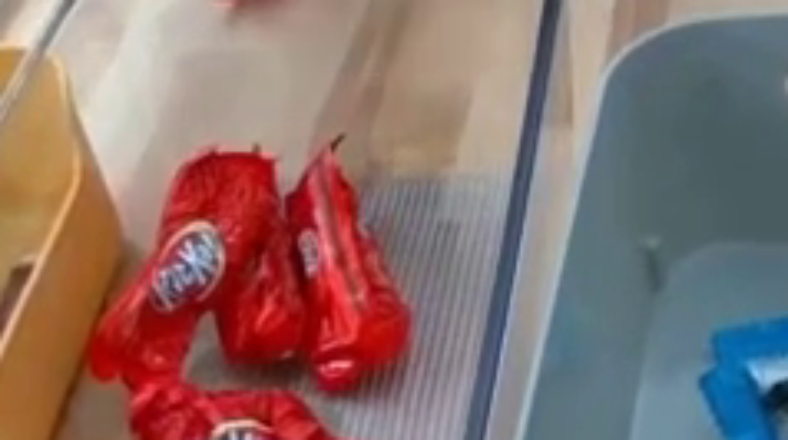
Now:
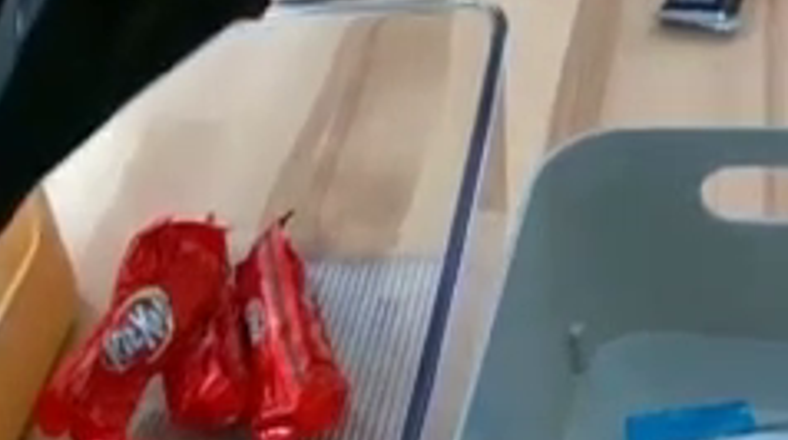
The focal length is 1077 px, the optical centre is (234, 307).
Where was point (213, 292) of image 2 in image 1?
[263, 224]
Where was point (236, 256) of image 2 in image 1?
[285, 186]
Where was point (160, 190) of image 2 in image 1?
[200, 124]
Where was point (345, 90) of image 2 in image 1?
[390, 12]
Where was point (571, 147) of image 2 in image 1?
[640, 46]
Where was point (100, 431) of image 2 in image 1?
[153, 373]
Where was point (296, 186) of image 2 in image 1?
[343, 111]
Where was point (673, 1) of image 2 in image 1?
out of view
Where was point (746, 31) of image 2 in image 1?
out of view
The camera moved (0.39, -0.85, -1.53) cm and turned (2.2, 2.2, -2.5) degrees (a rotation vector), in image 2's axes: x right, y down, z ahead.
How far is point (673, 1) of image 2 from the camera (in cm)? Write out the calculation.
Same point in image 1: out of view, so can't triangulate
Depth ≈ 42.4 cm
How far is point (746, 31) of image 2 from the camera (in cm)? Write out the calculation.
Same point in image 1: out of view, so can't triangulate
Depth ≈ 41.0 cm
